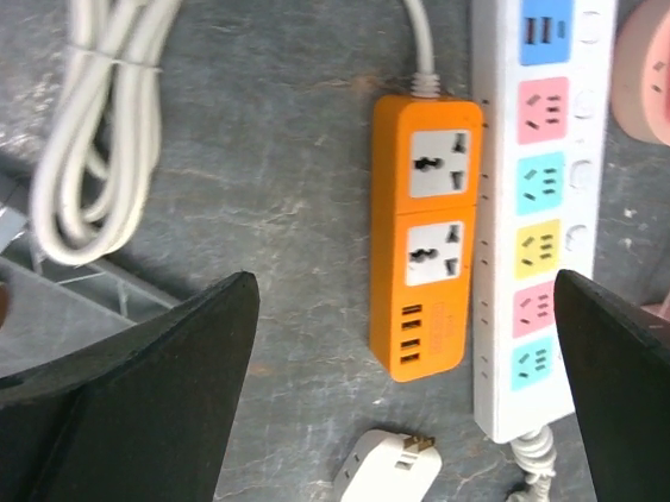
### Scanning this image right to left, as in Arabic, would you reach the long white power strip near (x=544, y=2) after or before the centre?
before

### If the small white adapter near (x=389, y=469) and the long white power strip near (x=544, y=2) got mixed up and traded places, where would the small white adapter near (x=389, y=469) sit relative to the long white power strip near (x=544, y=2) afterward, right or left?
right

